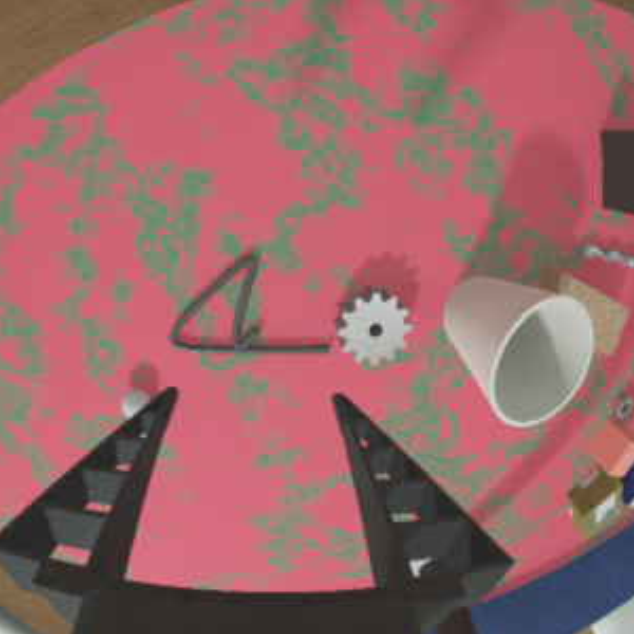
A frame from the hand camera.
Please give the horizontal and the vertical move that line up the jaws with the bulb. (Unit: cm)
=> The offset is 8.9 cm to the left and 6.0 cm down.
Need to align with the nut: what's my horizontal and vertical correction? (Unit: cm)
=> 39.6 cm to the right and 8.0 cm down should do it.
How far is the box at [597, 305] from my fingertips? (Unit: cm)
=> About 27.8 cm.
